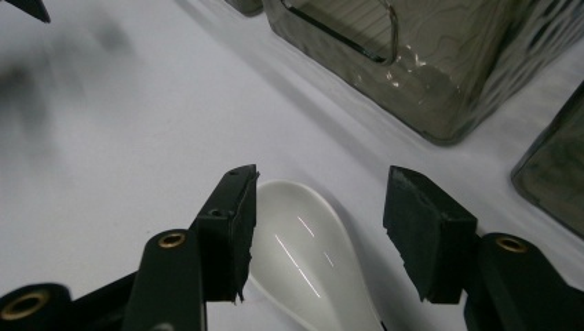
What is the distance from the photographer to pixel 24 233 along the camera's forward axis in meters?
0.175

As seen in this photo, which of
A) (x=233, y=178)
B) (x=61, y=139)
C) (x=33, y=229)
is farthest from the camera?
(x=61, y=139)

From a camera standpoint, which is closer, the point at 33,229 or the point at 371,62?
the point at 371,62

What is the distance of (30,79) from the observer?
0.869ft

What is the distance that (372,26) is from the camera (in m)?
0.121

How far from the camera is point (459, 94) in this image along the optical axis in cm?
11.2

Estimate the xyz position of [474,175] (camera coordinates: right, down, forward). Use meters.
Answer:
(0.078, 0.004, 0.127)

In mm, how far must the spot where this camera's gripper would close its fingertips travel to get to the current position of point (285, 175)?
40

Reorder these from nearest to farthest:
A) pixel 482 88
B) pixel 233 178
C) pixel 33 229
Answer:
pixel 233 178 < pixel 482 88 < pixel 33 229

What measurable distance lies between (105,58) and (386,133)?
24.1 cm

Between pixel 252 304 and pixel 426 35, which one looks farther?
pixel 252 304

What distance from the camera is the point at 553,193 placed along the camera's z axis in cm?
10.6

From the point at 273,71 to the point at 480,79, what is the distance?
12.1 centimetres

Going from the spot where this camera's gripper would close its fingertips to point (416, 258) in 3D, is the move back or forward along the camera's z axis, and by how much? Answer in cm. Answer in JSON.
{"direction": "back", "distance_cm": 3.4}

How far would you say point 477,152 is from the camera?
13.2 cm

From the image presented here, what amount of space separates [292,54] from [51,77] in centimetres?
21.8

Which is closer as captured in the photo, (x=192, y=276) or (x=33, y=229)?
(x=192, y=276)

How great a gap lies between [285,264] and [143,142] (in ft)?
0.427

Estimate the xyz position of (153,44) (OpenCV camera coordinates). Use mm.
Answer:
(-113, -99, 243)

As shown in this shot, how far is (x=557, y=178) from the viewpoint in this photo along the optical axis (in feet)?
0.332

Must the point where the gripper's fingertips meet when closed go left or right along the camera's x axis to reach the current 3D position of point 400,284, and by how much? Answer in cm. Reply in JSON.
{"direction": "right", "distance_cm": 3.3}

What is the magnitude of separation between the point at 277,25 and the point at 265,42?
16 mm

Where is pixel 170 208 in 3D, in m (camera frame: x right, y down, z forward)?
(-0.064, 0.023, 0.158)

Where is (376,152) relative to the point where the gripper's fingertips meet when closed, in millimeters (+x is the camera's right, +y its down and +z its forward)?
(32, -13, 32)

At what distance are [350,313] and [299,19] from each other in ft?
0.485

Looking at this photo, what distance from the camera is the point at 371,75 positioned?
143 mm

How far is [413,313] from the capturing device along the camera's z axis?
0.108 metres
